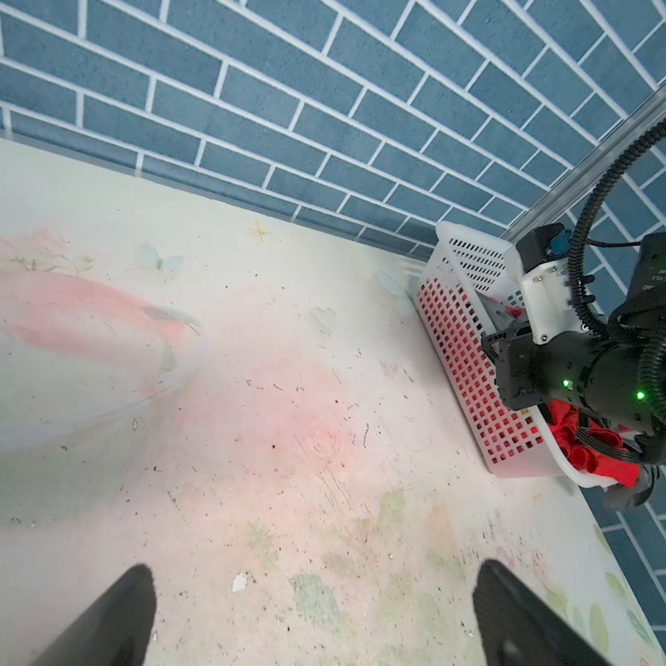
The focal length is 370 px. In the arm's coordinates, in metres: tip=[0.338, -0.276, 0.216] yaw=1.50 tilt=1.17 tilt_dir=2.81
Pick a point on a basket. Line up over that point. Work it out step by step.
Basket: at (520, 433)
Going straight down, the gripper lands at: (141, 629)
Gap right in the picture ≈ 0.358 m
Gap up in the picture ≈ 0.175 m
Picture right, in the arm's axes = (cos(yaw), sin(yaw)) = (cos(1.50), sin(1.50)) = (0.071, 0.997)
Picture up, in the arm's axes = (-sin(yaw), cos(yaw)) = (-0.997, 0.071)
Move = gap right × picture right + gap up × picture up = 0.358 × (0.071, 0.997) + 0.175 × (-0.997, 0.071) = (-0.149, 0.369) m
Target = tip + move = (0.338, -0.276) + (-0.149, 0.369) = (0.189, 0.093) m
Distance to move = √((-0.149)² + 0.369²) = 0.398 m
Lined up to begin with (within 0.02 m)? 0.398 ≥ 0.02, so no
